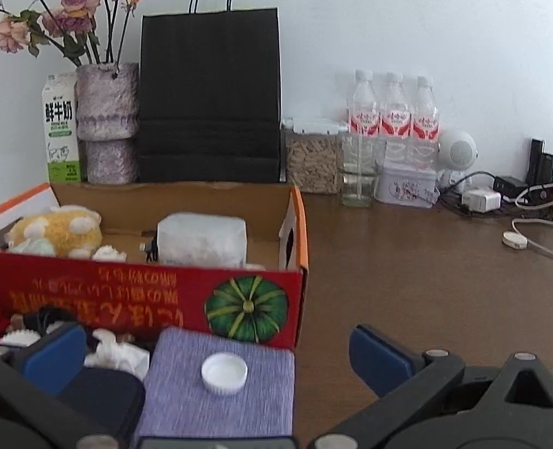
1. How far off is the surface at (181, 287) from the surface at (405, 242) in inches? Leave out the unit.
13.4
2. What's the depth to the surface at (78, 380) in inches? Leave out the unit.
7.9
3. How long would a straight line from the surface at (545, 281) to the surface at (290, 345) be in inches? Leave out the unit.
13.5
